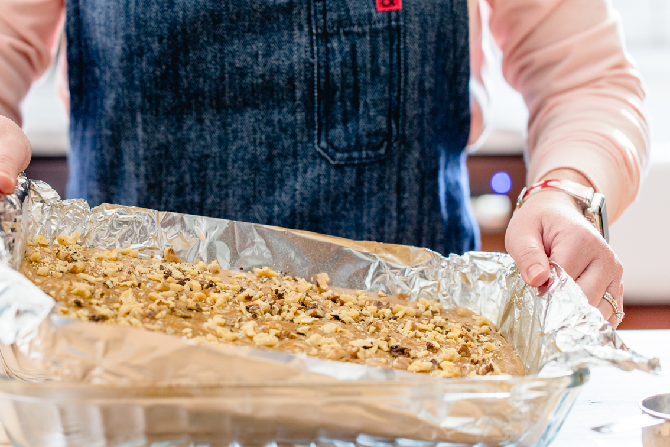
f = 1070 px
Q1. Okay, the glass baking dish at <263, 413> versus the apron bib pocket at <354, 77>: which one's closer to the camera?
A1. The glass baking dish.

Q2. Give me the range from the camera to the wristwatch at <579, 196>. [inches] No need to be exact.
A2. 29 inches.

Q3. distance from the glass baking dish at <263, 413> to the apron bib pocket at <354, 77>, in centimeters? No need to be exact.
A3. 36 centimeters.

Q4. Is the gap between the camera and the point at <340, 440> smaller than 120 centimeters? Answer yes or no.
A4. Yes.

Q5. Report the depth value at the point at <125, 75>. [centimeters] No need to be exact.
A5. 83 centimeters.

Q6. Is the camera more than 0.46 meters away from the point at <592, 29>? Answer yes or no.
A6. Yes.

